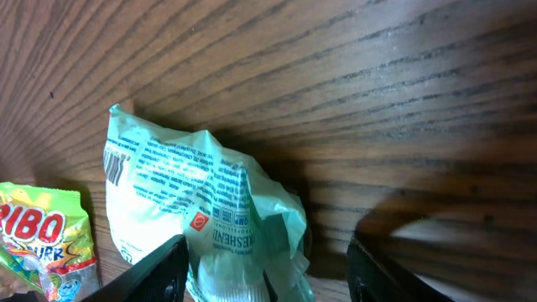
[request] In which direction and by how much should the end effector translate sideways to align with the packet at x=193, y=189 (millimeters)?
[reply] 25 mm to the left.
